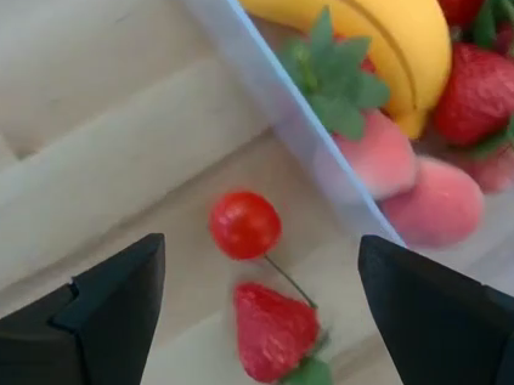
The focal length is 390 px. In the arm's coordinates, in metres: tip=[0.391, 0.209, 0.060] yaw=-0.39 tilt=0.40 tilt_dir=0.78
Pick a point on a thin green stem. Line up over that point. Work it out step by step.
Thin green stem: pixel (266, 258)
Where the gripper would land: (242, 238)
Error right in the image: about 0.013 m
Error up in the image: about -0.010 m
Image right, in the arm's axes = (cos(yaw), sin(yaw)) = (cos(-0.39), sin(-0.39)) = (0.925, -0.380)
Image up, in the arm's axes = (-sin(yaw), cos(yaw)) = (0.380, 0.925)
Move = error right * image right + error up * image up = 0.013 * (0.925, -0.380) + (-0.010) * (0.380, 0.925) = (0.008, -0.014) m
New position = tip + move = (0.391, 0.209) + (0.008, -0.014) = (0.399, 0.195) m
Distance to move = sqrt(0.008^2 + (-0.014)^2) = 0.016 m
Lined up before the move (within 0.02 m)? 0.016 < 0.02, so yes
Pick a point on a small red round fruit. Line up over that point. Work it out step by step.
Small red round fruit: pixel (244, 221)
Where the gripper would land: (242, 238)
Error right in the image: about 0.000 m
Error up in the image: about 0.007 m
Image right, in the arm's axes = (cos(yaw), sin(yaw)) = (cos(-0.39), sin(-0.39)) = (0.925, -0.380)
Image up, in the arm's axes = (-sin(yaw), cos(yaw)) = (0.380, 0.925)
Move = error right * image right + error up * image up = 0.000 * (0.925, -0.380) + 0.007 * (0.380, 0.925) = (0.003, 0.006) m
New position = tip + move = (0.391, 0.209) + (0.003, 0.006) = (0.394, 0.215) m
Distance to move = sqrt(0.003^2 + 0.006^2) = 0.007 m
Lined up before the move (within 0.02 m)? 0.007 < 0.02, so yes
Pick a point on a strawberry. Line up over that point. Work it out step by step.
Strawberry: pixel (490, 91)
Where the gripper would land: (242, 238)
Error right in the image: about 0.078 m
Error up in the image: about 0.050 m
Image right, in the arm's axes = (cos(yaw), sin(yaw)) = (cos(-0.39), sin(-0.39)) = (0.925, -0.380)
Image up, in the arm's axes = (-sin(yaw), cos(yaw)) = (0.380, 0.925)
Move = error right * image right + error up * image up = 0.078 * (0.925, -0.380) + 0.050 * (0.380, 0.925) = (0.091, 0.017) m
New position = tip + move = (0.391, 0.209) + (0.091, 0.017) = (0.482, 0.226) m
Distance to move = sqrt(0.091^2 + 0.017^2) = 0.093 m
Lined up before the move (within 0.02 m)? 0.093 >= 0.02, so no
